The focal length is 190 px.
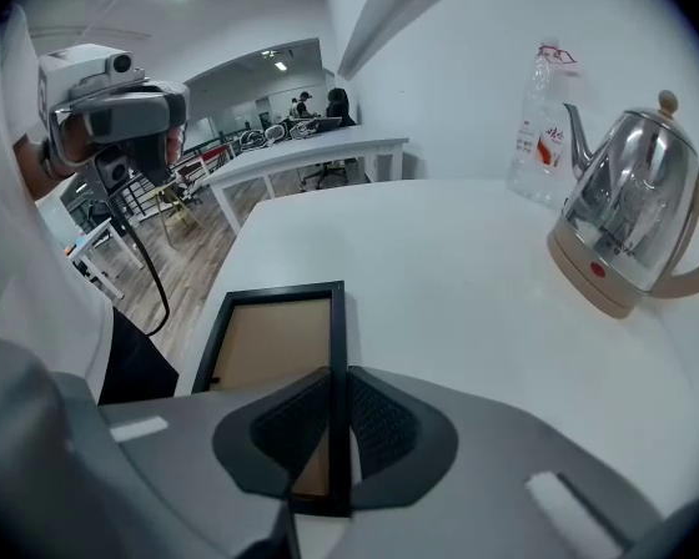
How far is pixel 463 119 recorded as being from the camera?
1.473 feet

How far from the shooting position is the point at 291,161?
0.743 meters

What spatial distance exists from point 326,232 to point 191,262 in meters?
2.031

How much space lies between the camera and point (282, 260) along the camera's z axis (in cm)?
20.7

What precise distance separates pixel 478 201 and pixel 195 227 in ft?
9.847

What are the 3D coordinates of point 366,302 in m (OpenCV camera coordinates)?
(0.014, 0.020, 0.159)

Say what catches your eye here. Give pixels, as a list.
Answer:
- plastic bottle (544, 110)
- steel kettle (633, 217)

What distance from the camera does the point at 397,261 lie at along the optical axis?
188 millimetres

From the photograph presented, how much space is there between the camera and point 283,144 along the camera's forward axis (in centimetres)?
99.4

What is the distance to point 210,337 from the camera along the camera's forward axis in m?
0.138

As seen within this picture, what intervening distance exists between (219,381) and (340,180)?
8.677 ft

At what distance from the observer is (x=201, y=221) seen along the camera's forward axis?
2.198 m

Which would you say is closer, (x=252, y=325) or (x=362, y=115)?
(x=252, y=325)

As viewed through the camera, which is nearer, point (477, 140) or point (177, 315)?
point (477, 140)

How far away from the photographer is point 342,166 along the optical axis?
8.167ft

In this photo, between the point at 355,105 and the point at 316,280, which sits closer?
the point at 316,280

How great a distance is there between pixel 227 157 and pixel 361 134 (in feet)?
15.351

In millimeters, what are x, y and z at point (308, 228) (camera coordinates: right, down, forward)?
(-55, -68, 245)
